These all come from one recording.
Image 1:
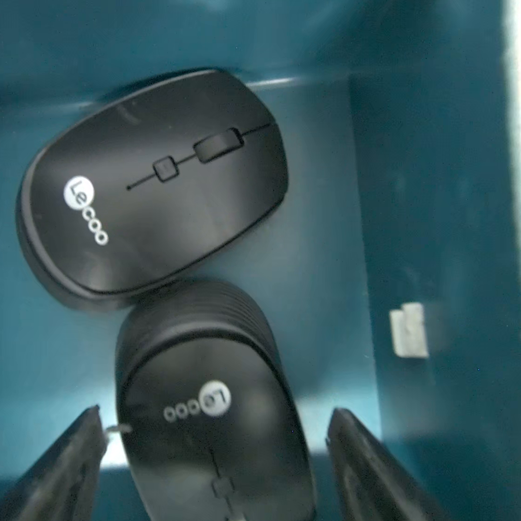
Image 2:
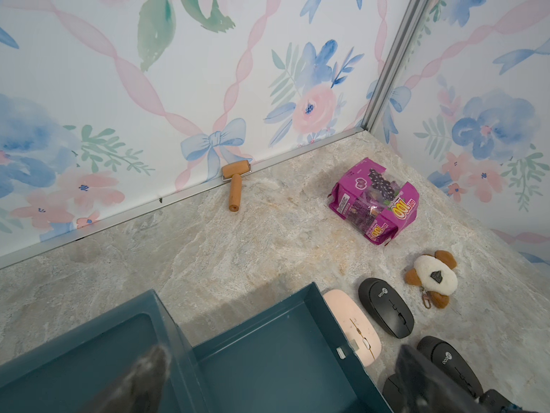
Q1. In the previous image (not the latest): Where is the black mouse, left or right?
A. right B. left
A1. B

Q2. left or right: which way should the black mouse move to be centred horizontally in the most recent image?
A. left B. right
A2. A

